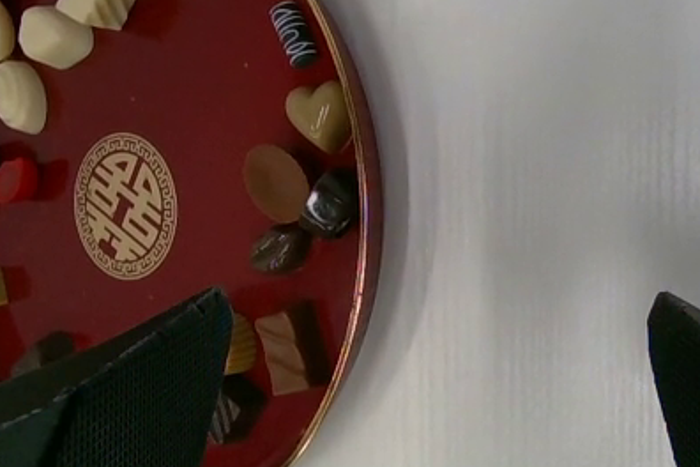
If a cloth is pulled across the picture starting from the left edge, which gets covered first: the gold emblem at 126,206 or the chocolate at 319,115?
the gold emblem
Sweeping your eyes across the image from right to left, which do you reach first, the gold emblem at 126,206 or the chocolate at 319,115?
the chocolate
